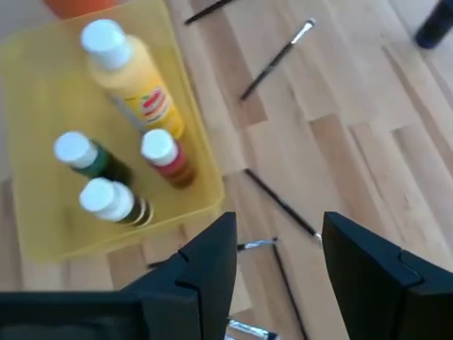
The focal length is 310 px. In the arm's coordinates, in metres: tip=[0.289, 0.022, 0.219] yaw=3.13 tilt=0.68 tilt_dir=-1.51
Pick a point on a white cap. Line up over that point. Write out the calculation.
White cap: at (105, 43)
Spot straight below the gripper: (276, 255)
Error right in the picture ≈ -0.121 m
Error up in the picture ≈ 0.135 m
Picture right, in the arm's axes = (cos(yaw), sin(yaw)) = (cos(3.13), sin(3.13)) = (-1.000, 0.012)
Picture up, in the arm's axes = (-sin(yaw), cos(yaw)) = (-0.012, -1.000)
Move = error right · picture right + error up · picture up = -0.121 · (-1.000, 0.012) + 0.135 · (-0.012, -1.000) = (0.119, -0.136) m
New position = tip + move = (0.289, 0.022) + (0.119, -0.136) = (0.408, -0.114) m
Distance to move = √(0.119² + (-0.136)²) = 0.181 m
Lined up before moving (within 0.02 m)? 0.181 ≥ 0.02, so no
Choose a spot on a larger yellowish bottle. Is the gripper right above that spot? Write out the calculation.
Larger yellowish bottle: at (124, 71)
Spot straight below the gripper: (276, 255)
Error right in the picture ≈ -0.117 m
Error up in the picture ≈ 0.129 m
Picture right, in the arm's axes = (cos(yaw), sin(yaw)) = (cos(3.13), sin(3.13)) = (-1.000, 0.012)
Picture up, in the arm's axes = (-sin(yaw), cos(yaw)) = (-0.012, -1.000)
Move = error right · picture right + error up · picture up = -0.117 · (-1.000, 0.012) + 0.129 · (-0.012, -1.000) = (0.115, -0.130) m
New position = tip + move = (0.289, 0.022) + (0.115, -0.130) = (0.404, -0.108) m
Distance to move = √(0.115² + (-0.130)²) = 0.174 m
Lined up (within 0.02 m)? 0.174 ≥ 0.02, so no
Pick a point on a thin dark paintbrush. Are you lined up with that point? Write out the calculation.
Thin dark paintbrush: at (310, 23)
Spot straight below the gripper: (276, 255)
Error right in the picture ≈ 0.052 m
Error up in the picture ≈ 0.311 m
Picture right, in the arm's axes = (cos(yaw), sin(yaw)) = (cos(3.13), sin(3.13)) = (-1.000, 0.012)
Picture up, in the arm's axes = (-sin(yaw), cos(yaw)) = (-0.012, -1.000)
Move = error right · picture right + error up · picture up = 0.052 · (-1.000, 0.012) + 0.311 · (-0.012, -1.000) = (-0.056, -0.310) m
New position = tip + move = (0.289, 0.022) + (-0.056, -0.310) = (0.233, -0.288) m
Distance to move = √((-0.056)² + (-0.310)²) = 0.315 m
Lined up (within 0.02 m)? 0.315 ≥ 0.02, so no
